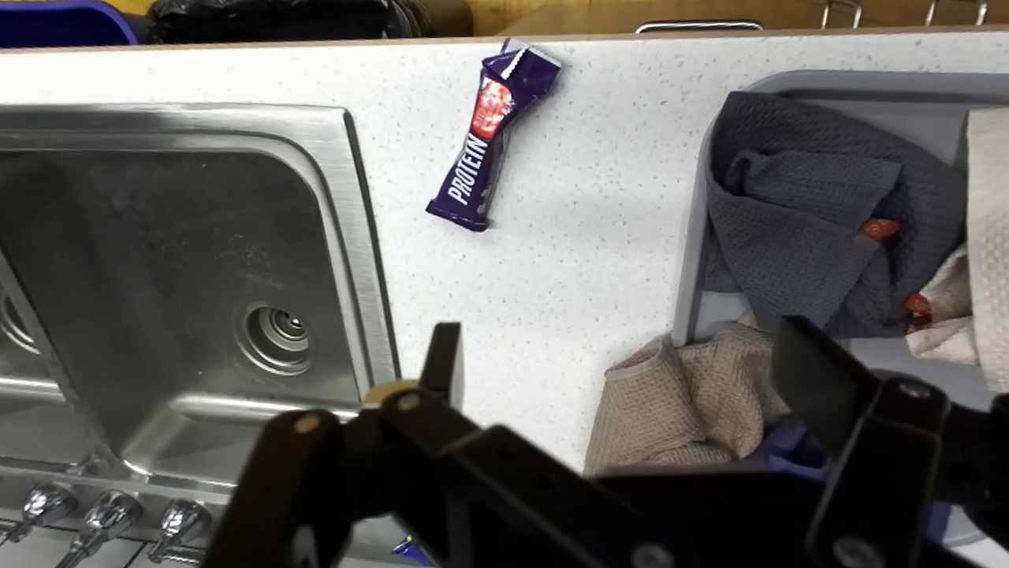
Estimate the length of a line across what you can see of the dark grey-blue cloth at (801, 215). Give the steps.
Actual size ~ 16.0 cm
Edges: (708, 206), (963, 231)
Size in the image = sqrt((963 - 708)**2 + (231 - 206)**2) = 256 px
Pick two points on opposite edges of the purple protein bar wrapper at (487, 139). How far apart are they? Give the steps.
Actual size ~ 14.1 cm
Edges: (450, 219), (530, 47)
Size in the image = sqrt((530 - 450)**2 + (219 - 47)**2) = 190 px
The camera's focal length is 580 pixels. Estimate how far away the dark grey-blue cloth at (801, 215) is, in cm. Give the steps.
Depth = focal length * actual size / size in the image = 580 * 16.0 / 256 = 36.2 cm
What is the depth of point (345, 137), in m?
0.447
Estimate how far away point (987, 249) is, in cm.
35.8
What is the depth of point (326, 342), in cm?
73.0
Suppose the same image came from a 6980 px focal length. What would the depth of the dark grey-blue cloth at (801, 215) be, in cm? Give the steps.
Depth = focal length * actual size / size in the image = 6980 * 16.0 / 256 = 436.2 cm
